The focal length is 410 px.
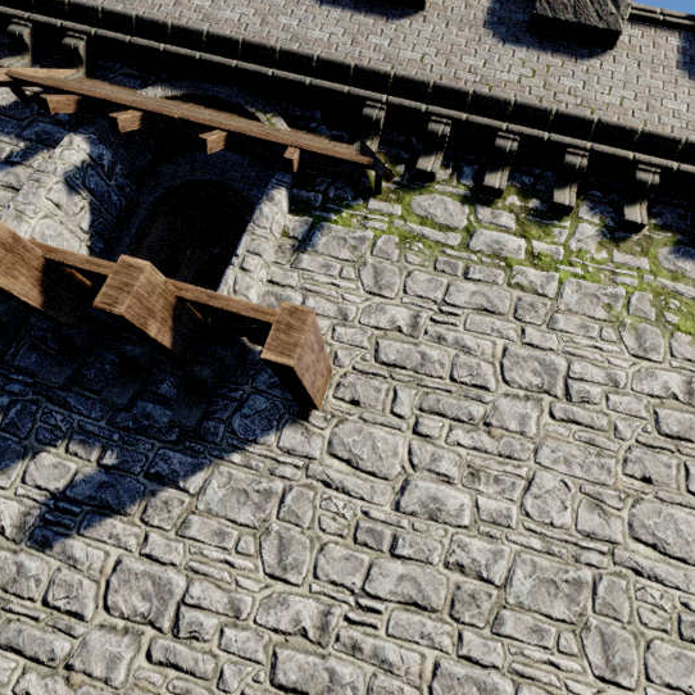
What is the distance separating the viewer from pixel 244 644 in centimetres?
422

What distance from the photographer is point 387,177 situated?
207 inches

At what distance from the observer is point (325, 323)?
5399mm

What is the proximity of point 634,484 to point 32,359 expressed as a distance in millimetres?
7465

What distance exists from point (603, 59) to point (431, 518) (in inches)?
282

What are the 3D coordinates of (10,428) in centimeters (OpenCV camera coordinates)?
(-400, 98, 514)

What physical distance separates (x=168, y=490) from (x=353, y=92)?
6.01m

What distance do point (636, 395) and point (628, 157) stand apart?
11.1 ft

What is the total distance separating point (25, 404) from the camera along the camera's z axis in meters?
5.24

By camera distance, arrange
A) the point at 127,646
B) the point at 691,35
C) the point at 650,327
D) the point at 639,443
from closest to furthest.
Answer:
the point at 127,646
the point at 639,443
the point at 650,327
the point at 691,35

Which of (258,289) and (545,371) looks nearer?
(545,371)

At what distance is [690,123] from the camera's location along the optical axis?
222 inches

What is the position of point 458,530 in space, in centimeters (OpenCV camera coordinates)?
(125, 204, 446)

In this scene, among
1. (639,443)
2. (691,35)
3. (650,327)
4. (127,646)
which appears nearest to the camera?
(127,646)

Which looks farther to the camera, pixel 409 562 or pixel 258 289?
pixel 258 289

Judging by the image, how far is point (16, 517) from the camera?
4787mm

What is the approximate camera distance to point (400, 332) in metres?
5.30

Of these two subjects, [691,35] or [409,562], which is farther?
[691,35]

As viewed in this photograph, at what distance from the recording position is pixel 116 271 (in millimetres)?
3716

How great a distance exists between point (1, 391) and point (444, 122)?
6878 millimetres

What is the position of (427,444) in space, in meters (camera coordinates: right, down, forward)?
(0.96, 1.15, 4.80)

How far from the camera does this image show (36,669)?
426cm

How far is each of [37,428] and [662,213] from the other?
878cm
